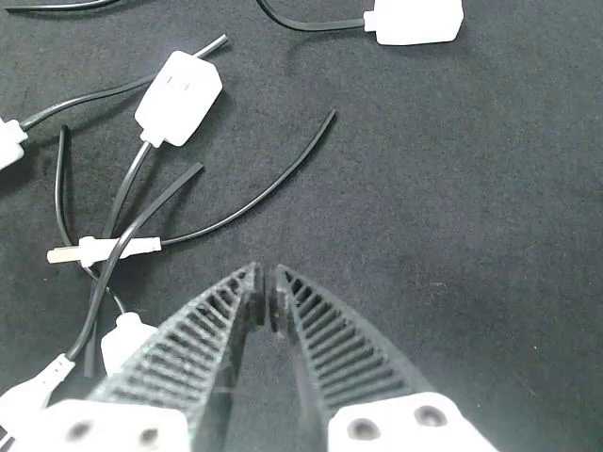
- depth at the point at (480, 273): 22.1 cm.
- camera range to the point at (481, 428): 19.8 cm.
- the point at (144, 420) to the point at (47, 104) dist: 24.9 cm.
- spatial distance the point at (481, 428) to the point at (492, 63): 20.3 cm.
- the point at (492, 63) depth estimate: 25.9 cm.
